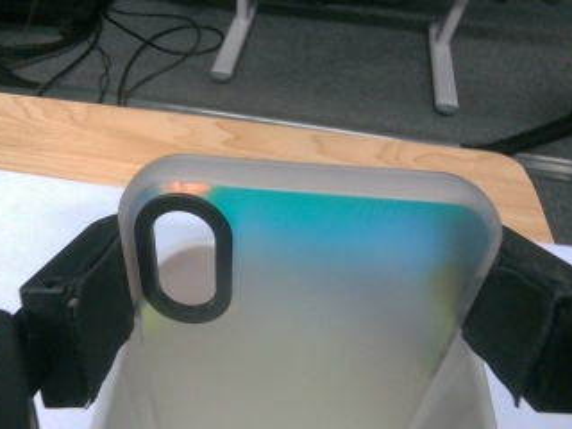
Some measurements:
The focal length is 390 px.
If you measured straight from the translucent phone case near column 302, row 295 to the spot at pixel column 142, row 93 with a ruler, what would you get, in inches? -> approx. 52.4 inches
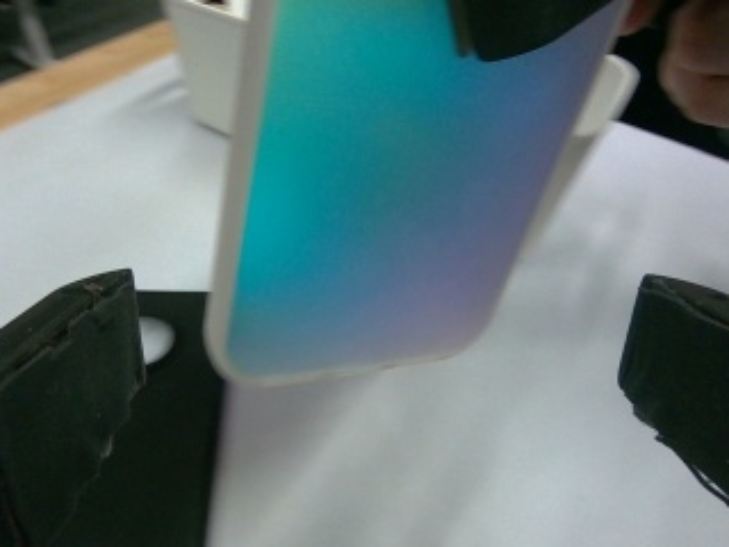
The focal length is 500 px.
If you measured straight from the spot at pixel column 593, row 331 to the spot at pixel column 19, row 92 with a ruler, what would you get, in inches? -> approx. 19.0 inches
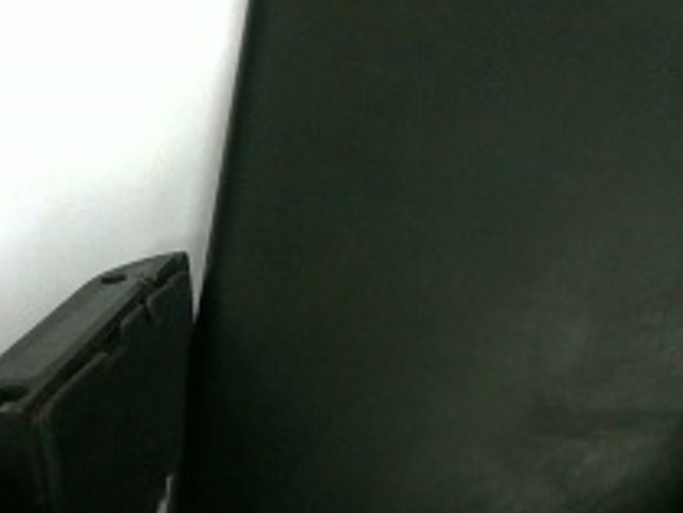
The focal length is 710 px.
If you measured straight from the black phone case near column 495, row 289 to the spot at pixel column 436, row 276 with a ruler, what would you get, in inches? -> approx. 0.3 inches
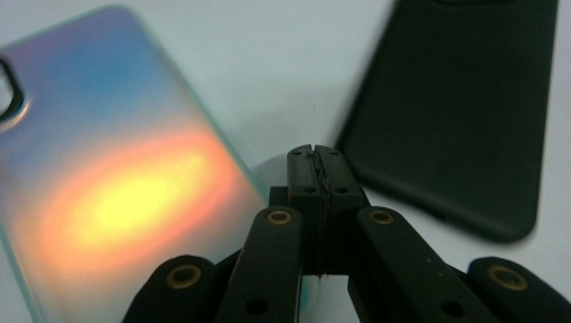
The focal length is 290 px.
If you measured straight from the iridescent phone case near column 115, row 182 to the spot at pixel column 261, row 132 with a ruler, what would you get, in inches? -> approx. 2.3 inches
